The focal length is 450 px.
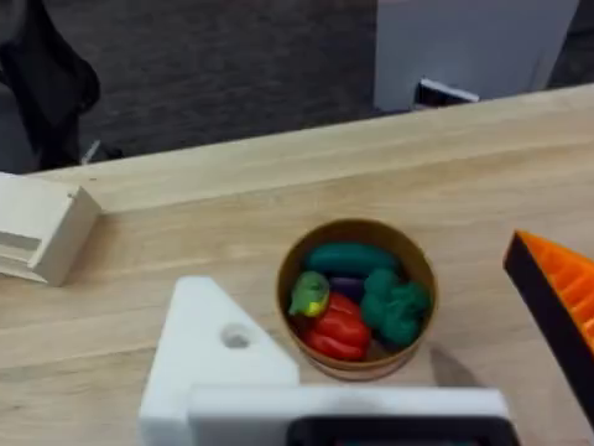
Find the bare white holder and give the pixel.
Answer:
(218, 353)

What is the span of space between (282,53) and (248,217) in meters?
1.716

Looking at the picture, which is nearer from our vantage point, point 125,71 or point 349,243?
point 349,243

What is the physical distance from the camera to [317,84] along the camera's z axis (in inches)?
77.25

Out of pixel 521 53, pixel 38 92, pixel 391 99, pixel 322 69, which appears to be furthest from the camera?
pixel 322 69

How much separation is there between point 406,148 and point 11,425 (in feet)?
1.785

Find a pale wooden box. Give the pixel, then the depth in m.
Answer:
[4, 223], 0.527 m

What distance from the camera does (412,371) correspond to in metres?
0.443

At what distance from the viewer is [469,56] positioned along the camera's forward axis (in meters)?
1.541

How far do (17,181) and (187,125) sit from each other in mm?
1431

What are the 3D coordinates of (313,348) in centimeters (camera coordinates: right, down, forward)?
(1.5, 11.6, 41.5)

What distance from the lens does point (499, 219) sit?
0.517m

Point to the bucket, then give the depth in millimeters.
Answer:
[355,297], 439 millimeters

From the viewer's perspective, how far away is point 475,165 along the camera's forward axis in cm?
55.7

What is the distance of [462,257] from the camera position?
1.636ft

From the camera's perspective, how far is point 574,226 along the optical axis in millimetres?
502

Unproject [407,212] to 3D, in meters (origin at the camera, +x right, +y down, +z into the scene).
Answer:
(0.131, -0.012, 0.535)

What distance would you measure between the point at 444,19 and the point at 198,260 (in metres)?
1.307

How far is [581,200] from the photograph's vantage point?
1.698 feet

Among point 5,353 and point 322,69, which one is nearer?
point 5,353
